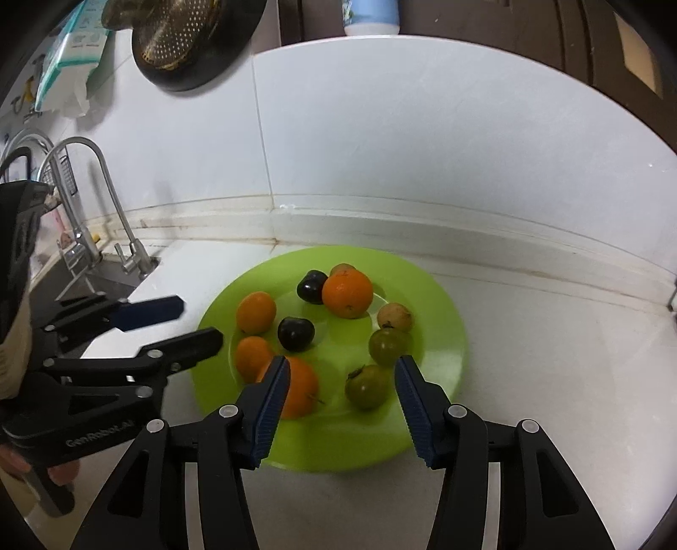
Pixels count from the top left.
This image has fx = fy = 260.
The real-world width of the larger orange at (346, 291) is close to 1.6 inches.
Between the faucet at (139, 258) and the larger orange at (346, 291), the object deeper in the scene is the faucet.
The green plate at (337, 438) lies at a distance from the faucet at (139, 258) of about 15.1 inches.
